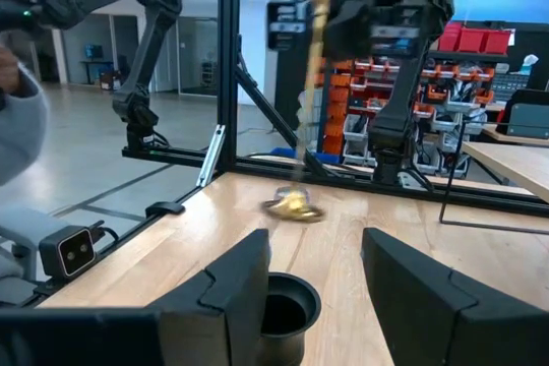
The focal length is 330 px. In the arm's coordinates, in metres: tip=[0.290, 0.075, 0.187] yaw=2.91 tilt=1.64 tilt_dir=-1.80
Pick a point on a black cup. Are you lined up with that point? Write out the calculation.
Black cup: at (292, 313)
Where the gripper would land if lowered vertically: (309, 301)
Offset right in the picture ≈ -0.005 m
Offset up in the picture ≈ 0.003 m
Picture right, in the arm's axes = (cos(yaw), sin(yaw)) = (cos(2.91), sin(2.91)) = (-0.973, 0.230)
Picture up, in the arm's axes = (-sin(yaw), cos(yaw)) = (-0.230, -0.973)
Move = offset right × picture right + offset up × picture up = -0.005 × (-0.973, 0.230) + 0.003 × (-0.230, -0.973) = (0.004, -0.004) m
New position = tip + move = (0.290, 0.075) + (0.004, -0.004) = (0.294, 0.071) m
Distance to move = √(0.004² + (-0.004)²) = 0.006 m
Lined up (within 0.02 m)? 0.006 < 0.02, so yes
